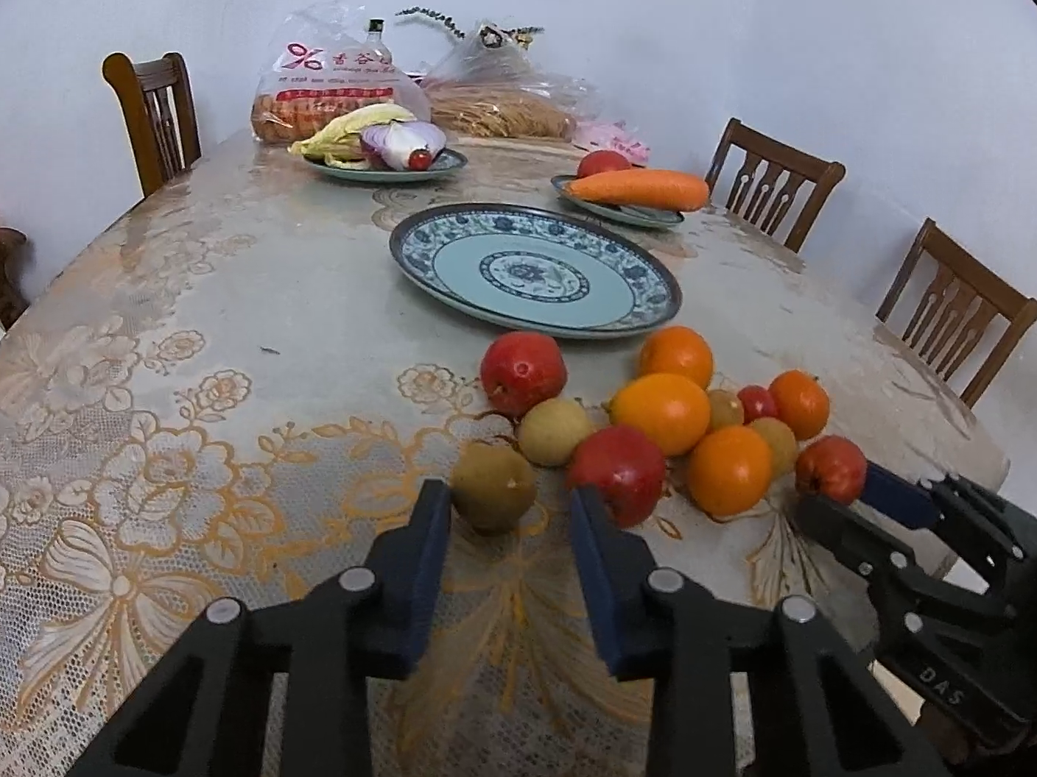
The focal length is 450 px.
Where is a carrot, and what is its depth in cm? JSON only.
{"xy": [635, 189], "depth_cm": 39.5}
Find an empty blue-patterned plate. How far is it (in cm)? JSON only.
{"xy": [451, 259], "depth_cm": 26.2}
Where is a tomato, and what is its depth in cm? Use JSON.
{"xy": [420, 159], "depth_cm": 36.8}
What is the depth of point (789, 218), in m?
1.023
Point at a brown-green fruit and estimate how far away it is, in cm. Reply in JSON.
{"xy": [495, 491], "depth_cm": 11.7}
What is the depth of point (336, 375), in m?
0.175
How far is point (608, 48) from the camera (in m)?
1.089
